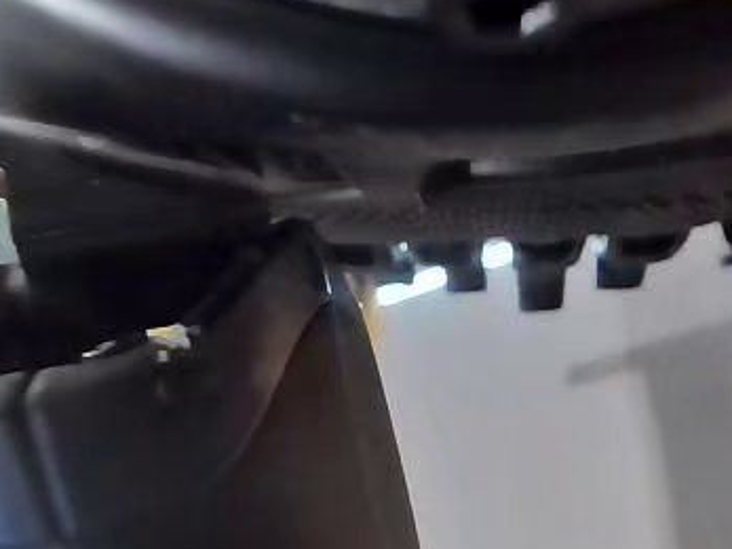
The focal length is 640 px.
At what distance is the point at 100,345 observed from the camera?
0.07 m

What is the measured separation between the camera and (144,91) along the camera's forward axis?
61 mm

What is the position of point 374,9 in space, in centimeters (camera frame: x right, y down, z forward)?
(0.1, -2.2, 5.6)

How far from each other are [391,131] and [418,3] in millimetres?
11

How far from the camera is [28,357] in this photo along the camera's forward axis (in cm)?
6.6

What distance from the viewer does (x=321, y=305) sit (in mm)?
69

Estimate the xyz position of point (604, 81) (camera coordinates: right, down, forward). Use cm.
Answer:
(2.1, -1.7, 5.6)

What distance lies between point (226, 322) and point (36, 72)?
0.03 m

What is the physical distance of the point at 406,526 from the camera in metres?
0.08

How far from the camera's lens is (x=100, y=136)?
6.7 cm

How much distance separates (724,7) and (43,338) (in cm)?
7.1

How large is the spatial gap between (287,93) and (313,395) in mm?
28

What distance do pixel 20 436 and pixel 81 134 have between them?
0.105 feet

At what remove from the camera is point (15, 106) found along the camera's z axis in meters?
0.07

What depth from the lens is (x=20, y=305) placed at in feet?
0.22

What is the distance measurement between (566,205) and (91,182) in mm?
52

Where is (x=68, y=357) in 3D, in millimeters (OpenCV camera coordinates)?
(-30, 9, 68)

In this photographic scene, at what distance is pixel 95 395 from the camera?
5.0 cm
